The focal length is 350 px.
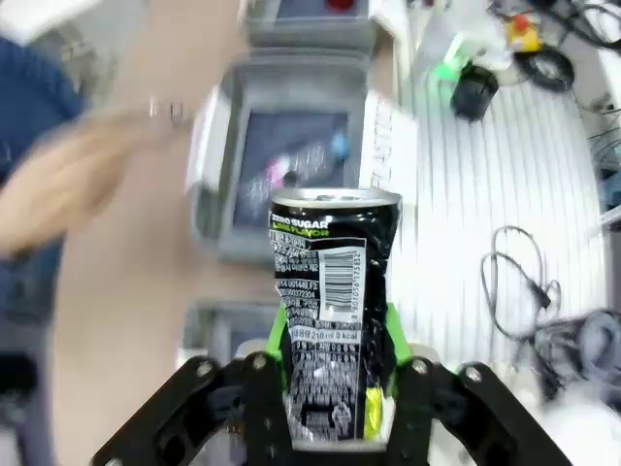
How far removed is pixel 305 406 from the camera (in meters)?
0.133

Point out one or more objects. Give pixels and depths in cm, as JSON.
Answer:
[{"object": "dented black can", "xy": [333, 311], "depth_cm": 12.8}]

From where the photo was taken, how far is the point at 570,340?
511 mm

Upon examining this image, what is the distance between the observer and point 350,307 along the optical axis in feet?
0.417

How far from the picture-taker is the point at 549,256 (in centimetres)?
57.7

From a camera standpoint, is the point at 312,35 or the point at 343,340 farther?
the point at 312,35

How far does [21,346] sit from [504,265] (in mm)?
2395

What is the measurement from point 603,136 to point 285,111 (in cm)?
75.5

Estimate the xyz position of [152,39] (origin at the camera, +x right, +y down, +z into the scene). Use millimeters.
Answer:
(-357, -450, 652)

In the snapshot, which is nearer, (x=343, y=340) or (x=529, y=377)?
(x=343, y=340)

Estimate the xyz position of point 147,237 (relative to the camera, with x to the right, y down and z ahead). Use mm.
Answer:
(-271, -1, 545)

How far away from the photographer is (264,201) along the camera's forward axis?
20.65 inches

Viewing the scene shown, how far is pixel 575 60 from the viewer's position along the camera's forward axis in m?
0.663

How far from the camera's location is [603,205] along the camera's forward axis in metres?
0.583

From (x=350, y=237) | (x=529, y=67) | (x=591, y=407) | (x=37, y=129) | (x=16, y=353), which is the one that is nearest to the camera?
(x=350, y=237)

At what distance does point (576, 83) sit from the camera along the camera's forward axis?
65.5cm

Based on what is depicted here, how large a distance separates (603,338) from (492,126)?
49.4 cm

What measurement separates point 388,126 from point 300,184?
0.161 meters
